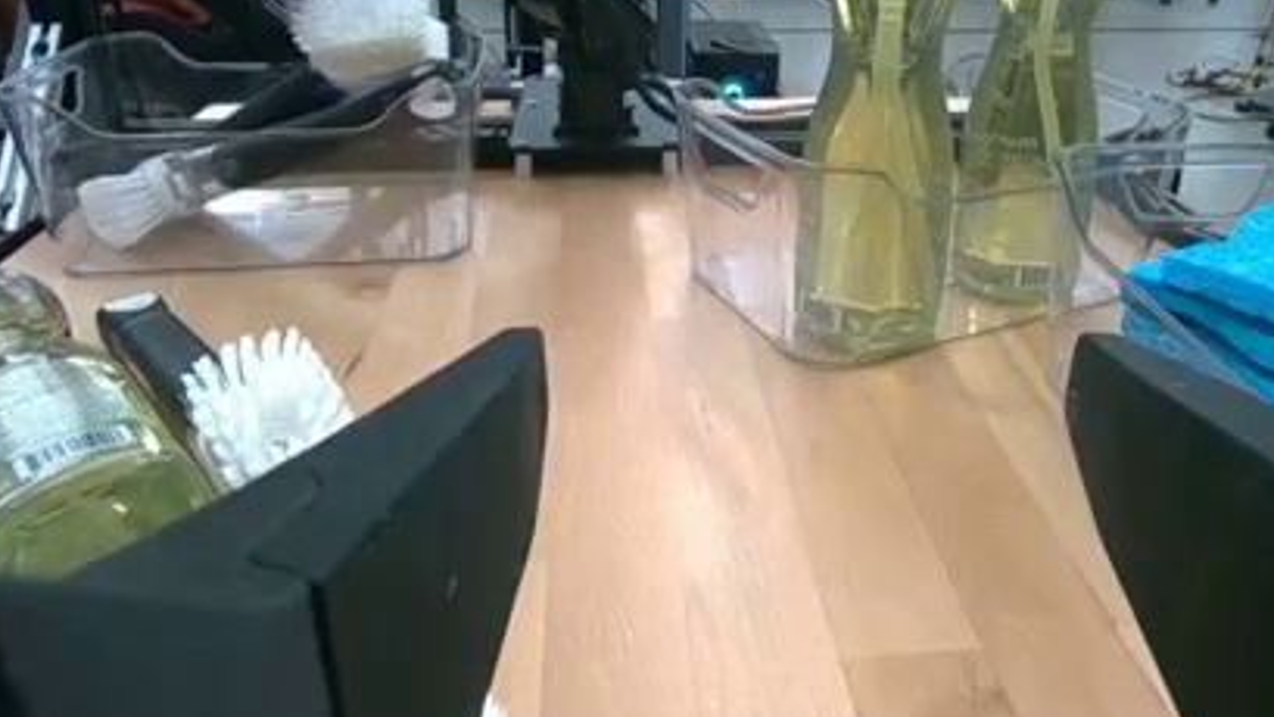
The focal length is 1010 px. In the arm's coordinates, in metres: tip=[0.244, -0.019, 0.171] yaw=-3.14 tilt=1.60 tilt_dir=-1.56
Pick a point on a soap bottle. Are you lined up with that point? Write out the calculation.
Soap bottle: pixel (29, 419)
Where the gripper would land if lowered straight down: below the picture
Offset right in the picture ≈ -0.223 m
Offset up in the picture ≈ 0.179 m
Picture right, in the arm's axes = (cos(yaw), sin(yaw)) = (cos(-3.14), sin(-3.14)) = (-1.000, -0.002)
Picture up, in the arm's axes = (-sin(yaw), cos(yaw)) = (0.002, -1.000)
Move = offset right * picture right + offset up * picture up = -0.223 * (-1.000, -0.002) + 0.179 * (0.002, -1.000) = (0.223, -0.179) m
New position = tip + move = (0.244, -0.019) + (0.223, -0.179) = (0.467, -0.198) m
Length of the move = sqrt(0.223^2 + (-0.179)^2) = 0.286 m
Lined up (within 0.02 m)? 0.286 >= 0.02, so no
